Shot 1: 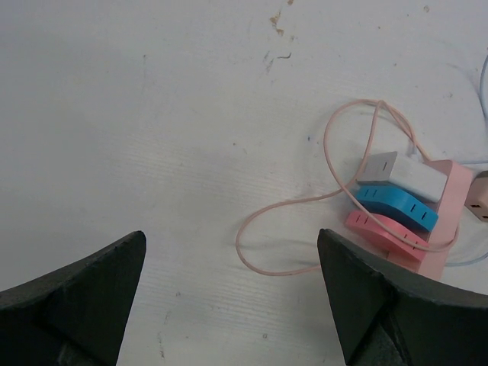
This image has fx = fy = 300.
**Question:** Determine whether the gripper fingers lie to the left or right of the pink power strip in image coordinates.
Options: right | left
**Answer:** left

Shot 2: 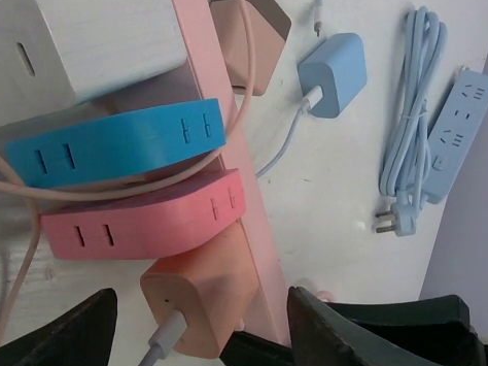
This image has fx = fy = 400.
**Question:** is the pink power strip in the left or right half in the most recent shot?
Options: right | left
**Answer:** left

